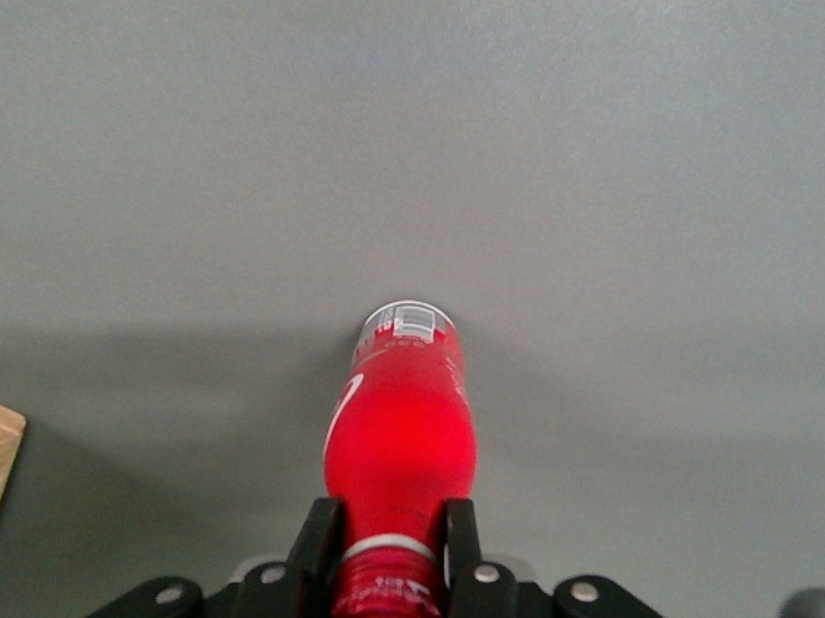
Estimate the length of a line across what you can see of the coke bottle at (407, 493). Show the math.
True size ≈ 4.0 cm
Opposite edges: (328, 493), (469, 493)
Apparent size = 469 - 328 = 141 px
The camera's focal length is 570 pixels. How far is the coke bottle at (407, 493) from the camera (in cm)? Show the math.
Distance from the camera = focal length × true size / apparent size = 570 × 4.0 / 141 = 16.2 cm
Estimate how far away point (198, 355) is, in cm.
28.9
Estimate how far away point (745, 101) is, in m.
0.26
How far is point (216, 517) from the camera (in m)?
0.32
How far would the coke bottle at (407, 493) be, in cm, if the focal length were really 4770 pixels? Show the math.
Distance from the camera = focal length × true size / apparent size = 4770 × 4.0 / 141 = 135.3 cm
